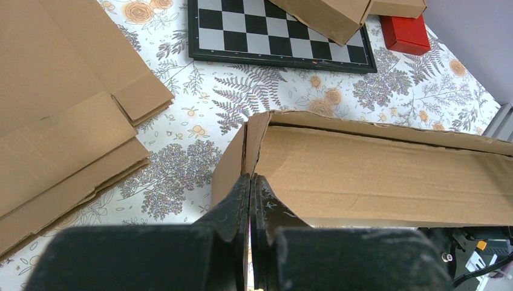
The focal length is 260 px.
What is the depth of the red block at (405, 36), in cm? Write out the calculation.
Actual size ≈ 6.8 cm
Endpoints: (405, 18), (405, 53)
Apparent size = 53 - 18 = 35 px
Depth = focal length × actual size / apparent size = 260 × 6.8 / 35 = 50.5 cm
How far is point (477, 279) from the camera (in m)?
0.397
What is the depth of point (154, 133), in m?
0.334
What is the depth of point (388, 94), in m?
0.467
